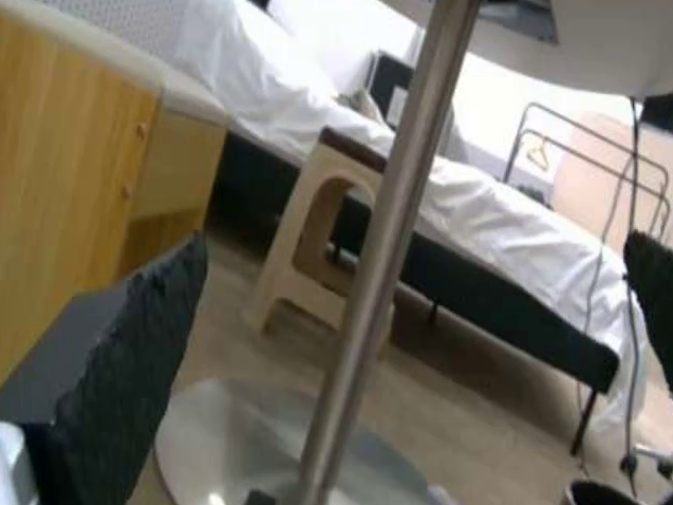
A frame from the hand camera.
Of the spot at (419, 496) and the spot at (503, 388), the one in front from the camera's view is the spot at (419, 496).
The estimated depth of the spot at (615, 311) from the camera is 153 cm.
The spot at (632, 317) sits 149 cm from the camera.
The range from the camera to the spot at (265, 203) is 202 cm.
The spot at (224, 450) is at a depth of 85 cm.
